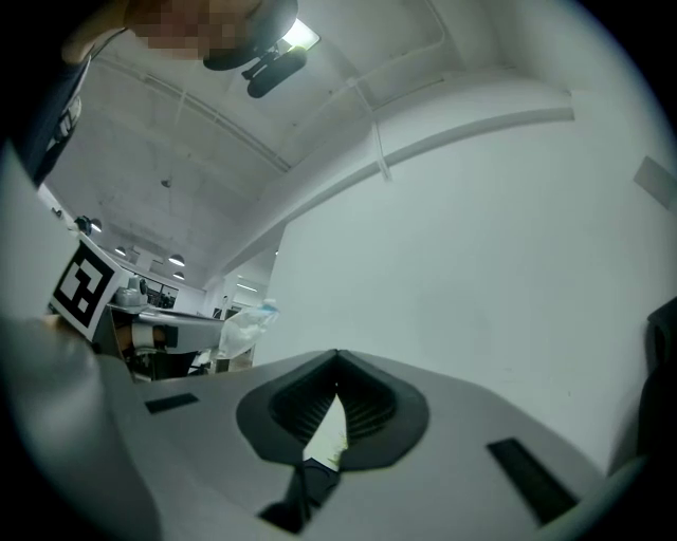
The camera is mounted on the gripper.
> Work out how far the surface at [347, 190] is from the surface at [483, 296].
0.98 m
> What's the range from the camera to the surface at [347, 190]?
1.03 m
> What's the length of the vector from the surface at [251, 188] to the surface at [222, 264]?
1.83 m
